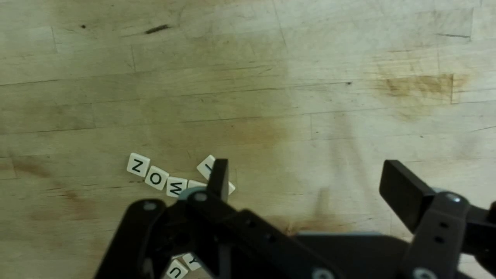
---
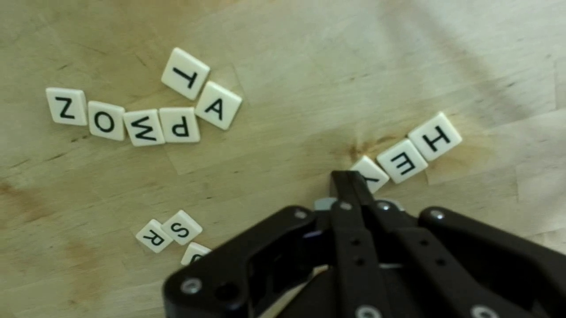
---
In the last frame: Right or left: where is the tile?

right

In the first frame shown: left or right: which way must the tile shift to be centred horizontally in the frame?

right

